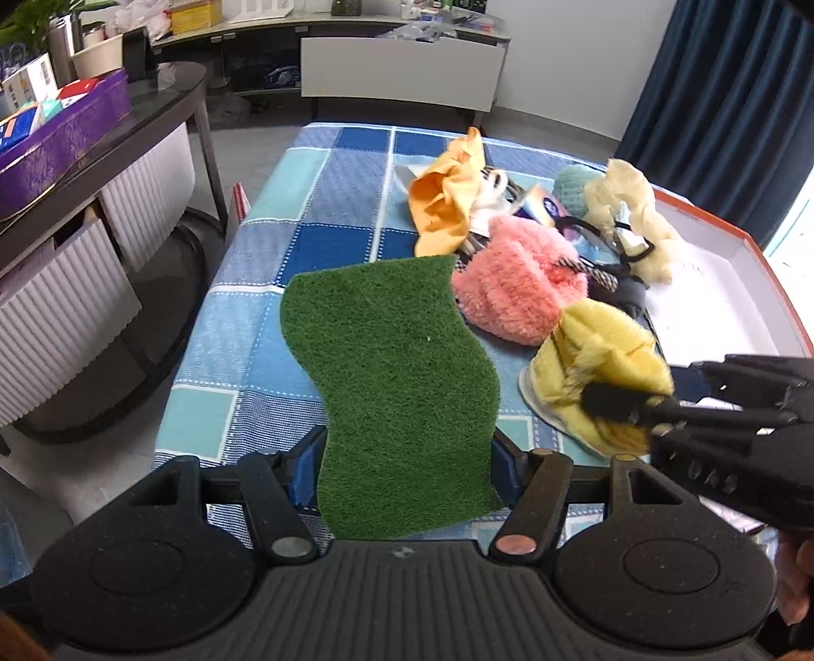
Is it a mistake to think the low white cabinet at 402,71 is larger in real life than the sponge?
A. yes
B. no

B

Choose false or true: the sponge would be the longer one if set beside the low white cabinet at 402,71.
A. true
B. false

B

